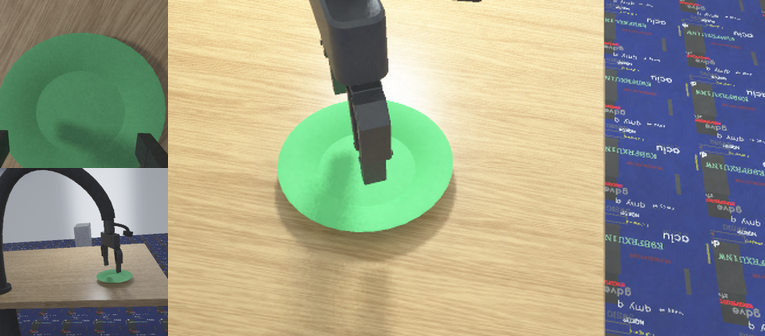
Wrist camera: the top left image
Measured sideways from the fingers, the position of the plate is 0.7 centimetres to the right.
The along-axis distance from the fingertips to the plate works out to 4.3 centimetres.
